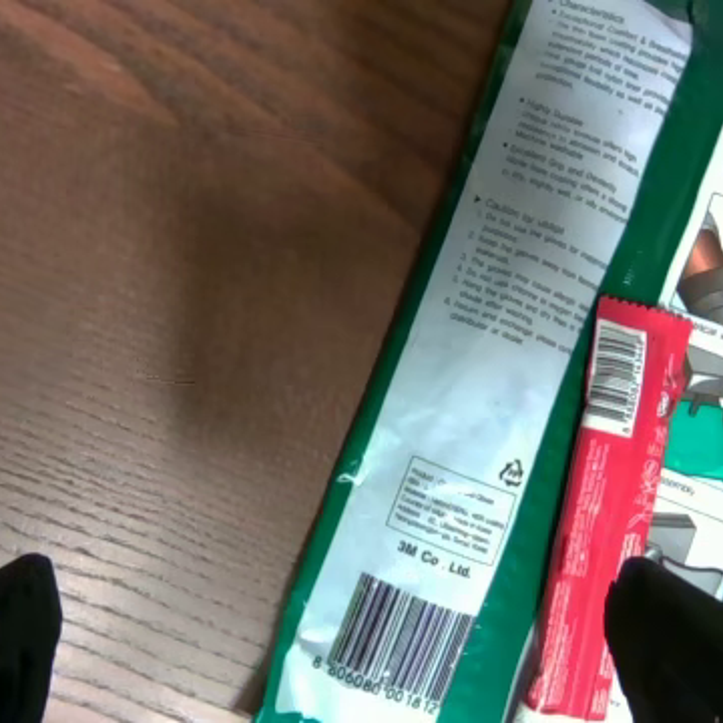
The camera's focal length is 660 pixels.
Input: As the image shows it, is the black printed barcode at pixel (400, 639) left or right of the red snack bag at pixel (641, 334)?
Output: left
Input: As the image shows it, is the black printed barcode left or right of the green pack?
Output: left
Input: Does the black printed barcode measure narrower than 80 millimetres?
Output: Yes
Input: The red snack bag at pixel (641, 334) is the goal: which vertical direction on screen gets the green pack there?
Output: down
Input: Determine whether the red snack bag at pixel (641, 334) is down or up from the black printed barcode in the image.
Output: up
